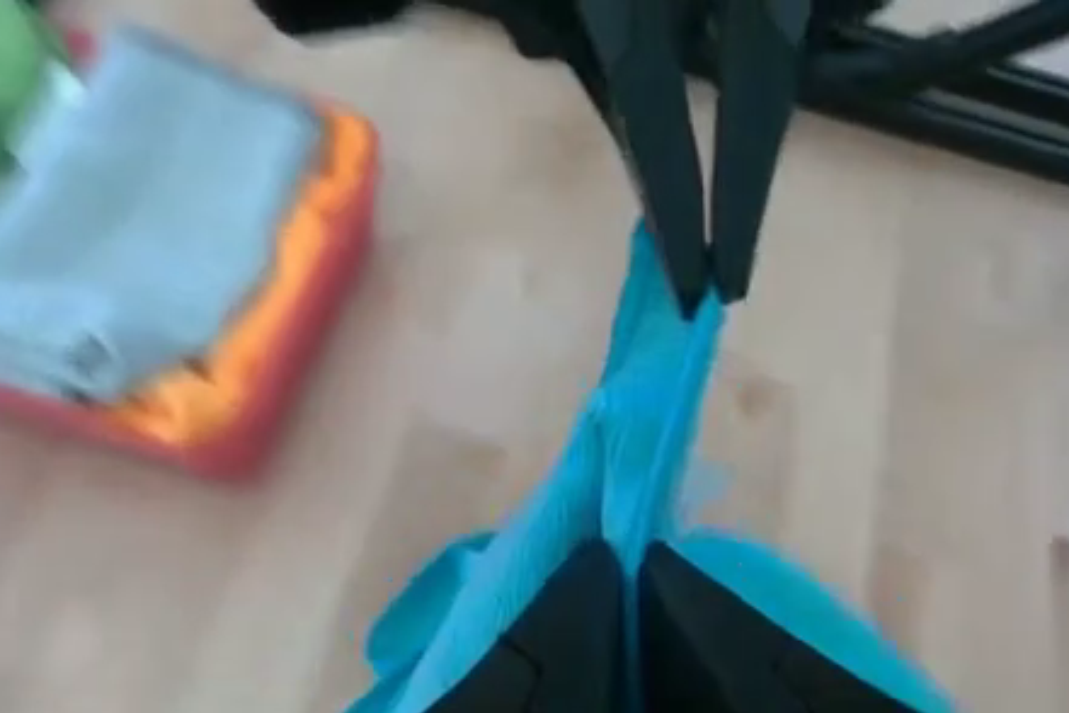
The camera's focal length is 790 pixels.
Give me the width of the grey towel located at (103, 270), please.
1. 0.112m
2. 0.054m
1.
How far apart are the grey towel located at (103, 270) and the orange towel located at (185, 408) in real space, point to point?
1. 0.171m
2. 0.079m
2.
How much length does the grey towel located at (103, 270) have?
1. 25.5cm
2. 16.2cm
2.
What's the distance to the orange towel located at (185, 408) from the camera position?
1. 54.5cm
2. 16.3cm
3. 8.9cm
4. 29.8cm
4.
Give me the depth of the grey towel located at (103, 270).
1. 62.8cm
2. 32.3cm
2.
